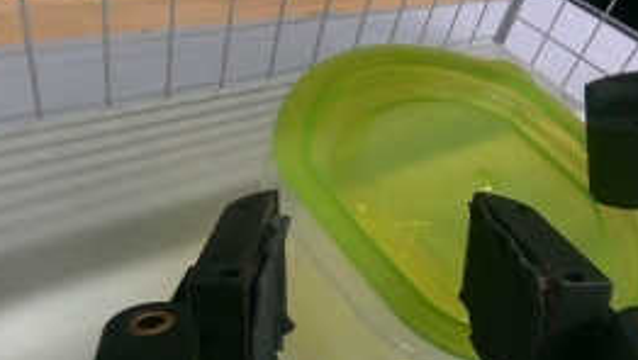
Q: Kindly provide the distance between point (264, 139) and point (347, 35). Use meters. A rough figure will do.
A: approx 0.14 meters
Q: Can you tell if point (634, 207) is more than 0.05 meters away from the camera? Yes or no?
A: yes
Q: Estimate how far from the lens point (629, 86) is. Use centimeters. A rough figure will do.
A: Roughly 16 centimeters from the viewpoint.
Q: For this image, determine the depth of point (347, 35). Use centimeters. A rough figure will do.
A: Close to 33 centimeters.
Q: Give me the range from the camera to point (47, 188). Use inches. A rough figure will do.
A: Looks like 7 inches.
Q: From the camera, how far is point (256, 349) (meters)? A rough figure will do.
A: It's 0.08 meters away.
